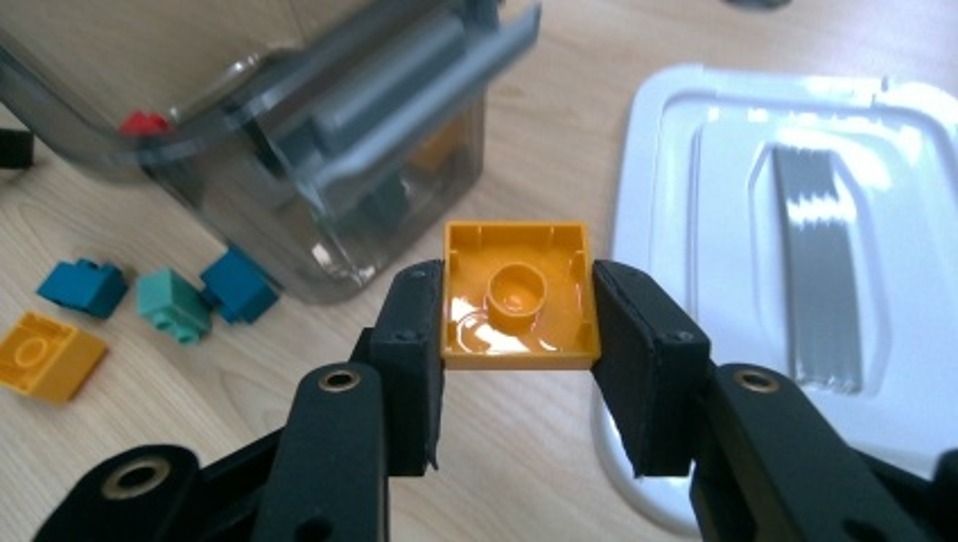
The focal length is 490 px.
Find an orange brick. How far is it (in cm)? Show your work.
Pixel: (53, 357)
Edge pixels: (34, 397), (63, 323)
Apparent size = √((63 − 34)² + (397 − 323)²) = 79 px
Physical size ≈ 3.3 cm
Depth = focal length × physical size / apparent size = 490 × 3.3 / 79 = 20.5 cm
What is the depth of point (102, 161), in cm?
11.3
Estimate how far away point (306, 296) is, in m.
0.221
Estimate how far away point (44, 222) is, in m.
0.280
